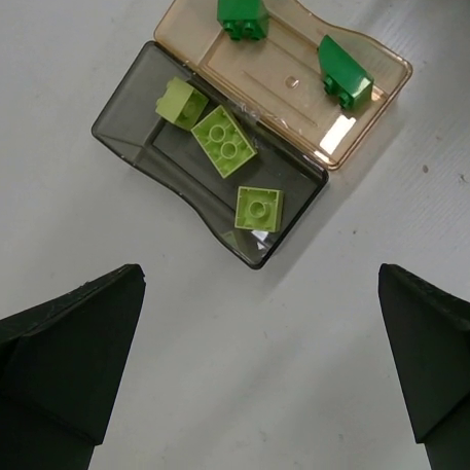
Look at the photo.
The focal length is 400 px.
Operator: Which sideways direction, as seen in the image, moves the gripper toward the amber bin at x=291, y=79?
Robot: right
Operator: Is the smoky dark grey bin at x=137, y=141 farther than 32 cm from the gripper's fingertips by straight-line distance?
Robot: Nope.
